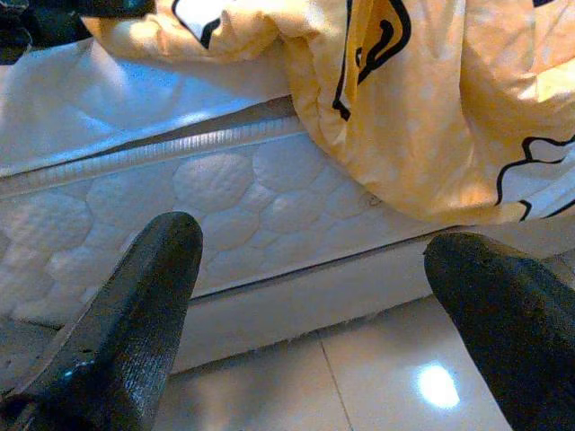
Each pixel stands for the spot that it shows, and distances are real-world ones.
<question>Quick check: how far is pixel (139, 216) from pixel (340, 280)?</question>
<answer>11.1 inches</answer>
<question>If I'm looking through this camera, how far away is pixel (433, 410)?</question>
<answer>23.1 inches</answer>
<question>Which is the more faraway one, pixel (35, 145) or pixel (139, 216)?</question>
<answer>pixel (139, 216)</answer>
<question>Along the viewing direction, how far away is pixel (340, 280)?</question>
<answer>19.3 inches</answer>
